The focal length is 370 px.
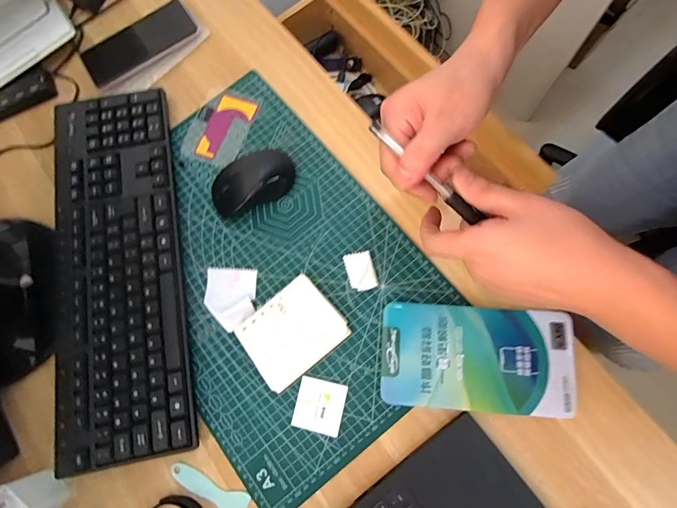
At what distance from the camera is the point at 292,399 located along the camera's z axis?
0.386m

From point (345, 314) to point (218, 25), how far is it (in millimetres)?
444

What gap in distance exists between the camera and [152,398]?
14.74 inches

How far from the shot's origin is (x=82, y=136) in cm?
45.7

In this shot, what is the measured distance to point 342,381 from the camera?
386mm

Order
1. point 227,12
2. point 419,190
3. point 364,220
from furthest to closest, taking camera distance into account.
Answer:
point 227,12, point 364,220, point 419,190

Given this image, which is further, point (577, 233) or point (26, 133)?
point (26, 133)

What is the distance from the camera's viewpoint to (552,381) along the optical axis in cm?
35.5

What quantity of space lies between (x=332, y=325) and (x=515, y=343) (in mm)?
185

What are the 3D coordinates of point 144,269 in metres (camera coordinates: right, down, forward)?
(-0.219, 0.018, 0.412)

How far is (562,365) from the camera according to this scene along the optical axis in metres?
0.361

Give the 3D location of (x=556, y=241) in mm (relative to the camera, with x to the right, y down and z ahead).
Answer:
(138, -8, 232)

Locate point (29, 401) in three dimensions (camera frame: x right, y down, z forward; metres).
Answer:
(-0.347, 0.166, 0.409)

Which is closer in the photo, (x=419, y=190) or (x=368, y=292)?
(x=419, y=190)

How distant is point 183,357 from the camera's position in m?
0.392

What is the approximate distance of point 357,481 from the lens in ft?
1.188

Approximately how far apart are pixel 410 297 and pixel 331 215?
0.132m

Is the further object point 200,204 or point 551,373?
point 200,204

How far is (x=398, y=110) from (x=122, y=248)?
0.341 m

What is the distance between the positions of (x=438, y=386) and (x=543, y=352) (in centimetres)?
10.9

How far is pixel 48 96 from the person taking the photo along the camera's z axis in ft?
1.675

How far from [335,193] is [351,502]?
0.326m

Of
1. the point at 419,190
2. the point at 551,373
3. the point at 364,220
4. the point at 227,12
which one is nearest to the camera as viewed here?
the point at 419,190
